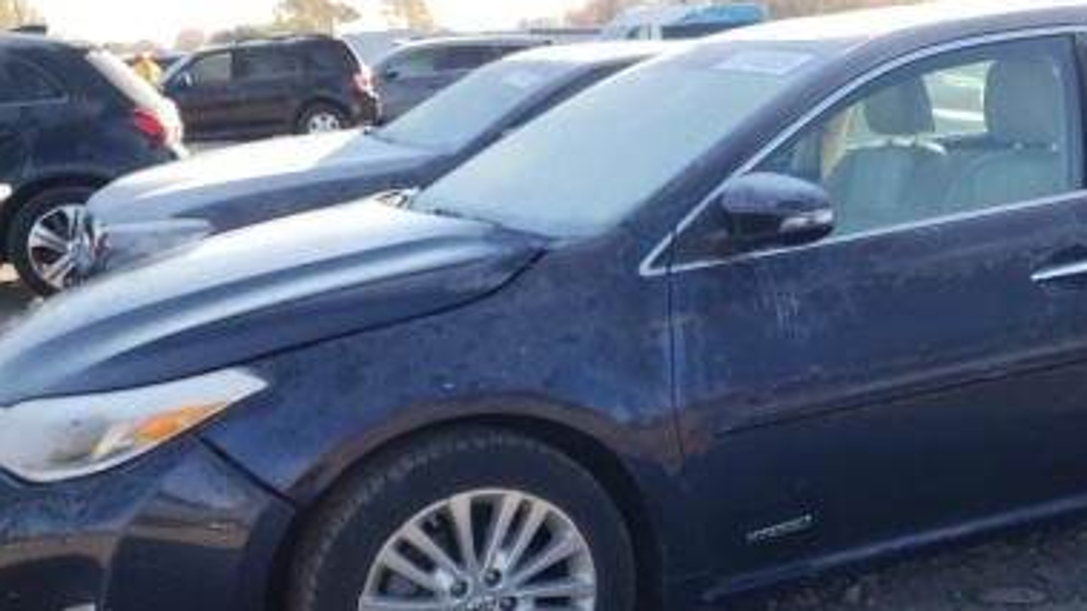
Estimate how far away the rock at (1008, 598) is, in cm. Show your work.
Endpoints: (978, 597), (1045, 597)
Real size ≈ 17.3 cm
Size in the image = 1045 - 978 = 67 px
Focal length ≈ 1580 px
Depth = focal length × real size / size in the image = 1580 × 17.3 / 67 = 408.0 cm
